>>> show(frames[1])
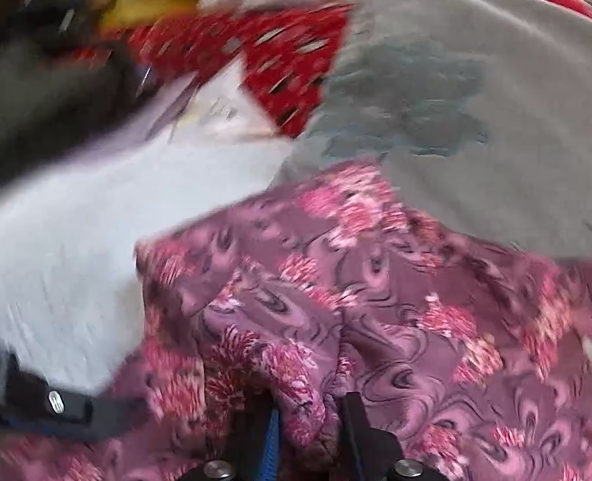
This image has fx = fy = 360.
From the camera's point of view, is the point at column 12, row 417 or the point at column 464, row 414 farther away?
point at column 464, row 414
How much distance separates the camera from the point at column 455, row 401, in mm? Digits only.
141
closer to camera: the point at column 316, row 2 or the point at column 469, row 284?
point at column 469, row 284
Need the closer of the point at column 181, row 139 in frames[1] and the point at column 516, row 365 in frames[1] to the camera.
point at column 516, row 365 in frames[1]
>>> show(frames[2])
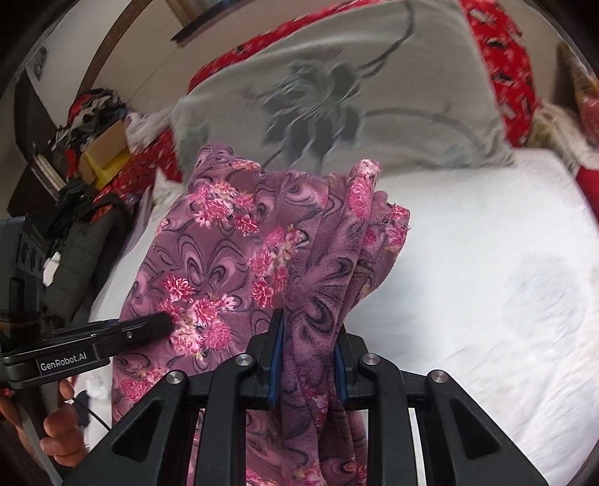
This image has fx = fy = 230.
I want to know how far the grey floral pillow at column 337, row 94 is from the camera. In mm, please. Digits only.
256
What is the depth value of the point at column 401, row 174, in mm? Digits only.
290
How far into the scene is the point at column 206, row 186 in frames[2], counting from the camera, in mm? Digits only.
182
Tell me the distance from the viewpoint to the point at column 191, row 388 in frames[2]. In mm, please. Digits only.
61
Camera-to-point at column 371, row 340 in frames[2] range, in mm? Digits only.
183
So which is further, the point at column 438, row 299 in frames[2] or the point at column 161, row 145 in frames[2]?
point at column 161, row 145 in frames[2]
